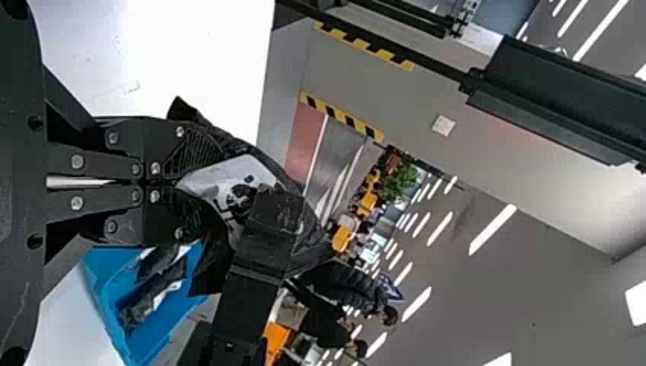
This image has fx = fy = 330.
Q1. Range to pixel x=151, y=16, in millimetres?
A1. 340 mm

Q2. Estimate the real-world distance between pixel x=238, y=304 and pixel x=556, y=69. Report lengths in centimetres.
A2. 172.6 cm

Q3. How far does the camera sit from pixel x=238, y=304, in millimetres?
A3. 176 mm

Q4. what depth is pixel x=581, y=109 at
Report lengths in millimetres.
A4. 1418 mm

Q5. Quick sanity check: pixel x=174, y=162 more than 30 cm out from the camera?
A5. no

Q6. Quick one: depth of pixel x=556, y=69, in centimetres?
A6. 142.0 cm

